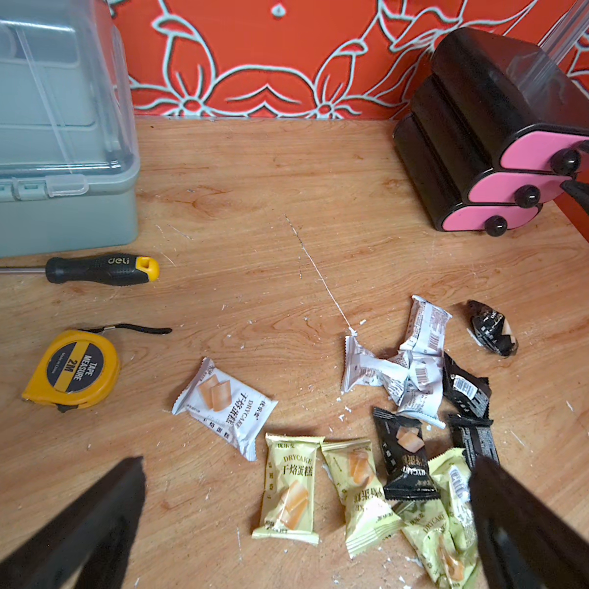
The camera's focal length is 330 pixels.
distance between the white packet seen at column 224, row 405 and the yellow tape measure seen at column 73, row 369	12.8 cm
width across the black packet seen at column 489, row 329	4.5 cm
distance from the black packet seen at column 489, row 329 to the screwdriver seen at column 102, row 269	45.1 cm
